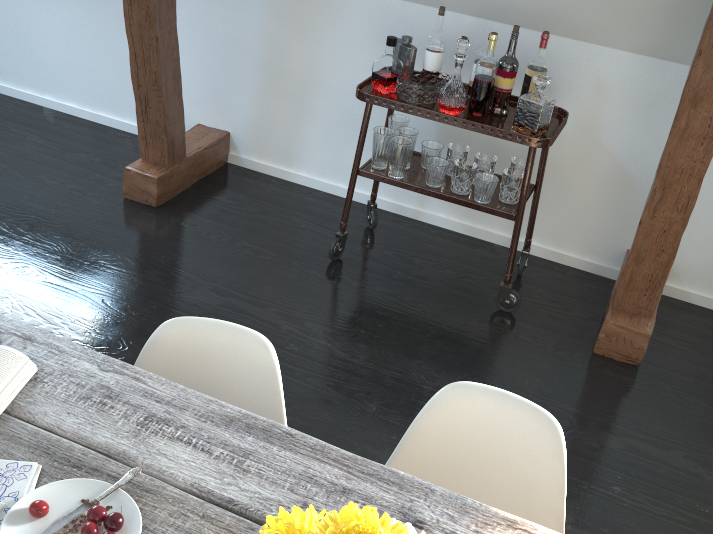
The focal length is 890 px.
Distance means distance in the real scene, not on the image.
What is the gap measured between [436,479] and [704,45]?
1653 millimetres

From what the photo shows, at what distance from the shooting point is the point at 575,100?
3.59m

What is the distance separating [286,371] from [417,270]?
92 centimetres

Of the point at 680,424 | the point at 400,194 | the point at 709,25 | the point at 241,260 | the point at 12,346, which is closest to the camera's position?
the point at 12,346

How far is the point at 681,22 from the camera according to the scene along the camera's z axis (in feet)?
10.4

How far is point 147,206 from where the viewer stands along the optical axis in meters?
3.88

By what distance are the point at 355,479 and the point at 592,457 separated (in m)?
1.54

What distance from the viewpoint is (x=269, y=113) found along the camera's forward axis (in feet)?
13.7

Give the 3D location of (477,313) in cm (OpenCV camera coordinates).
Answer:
(47, 18, 347)

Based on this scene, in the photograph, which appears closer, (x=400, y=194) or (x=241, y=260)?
(x=241, y=260)

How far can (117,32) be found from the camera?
14.1 ft

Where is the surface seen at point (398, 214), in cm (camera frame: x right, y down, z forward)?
(19, -24, 412)

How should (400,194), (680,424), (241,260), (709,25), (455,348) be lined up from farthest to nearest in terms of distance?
(400,194), (241,260), (455,348), (680,424), (709,25)

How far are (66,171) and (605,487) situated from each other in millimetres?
2731

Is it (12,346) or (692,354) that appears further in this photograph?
(692,354)

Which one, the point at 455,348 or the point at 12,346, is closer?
the point at 12,346

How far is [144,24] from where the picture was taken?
3.49 metres

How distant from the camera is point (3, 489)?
137cm

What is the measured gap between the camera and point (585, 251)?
12.6ft

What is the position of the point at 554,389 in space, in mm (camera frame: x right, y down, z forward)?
(693, 429, 3110)

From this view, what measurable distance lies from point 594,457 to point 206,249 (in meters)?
1.73

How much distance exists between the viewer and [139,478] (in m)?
1.44

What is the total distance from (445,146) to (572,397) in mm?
1319
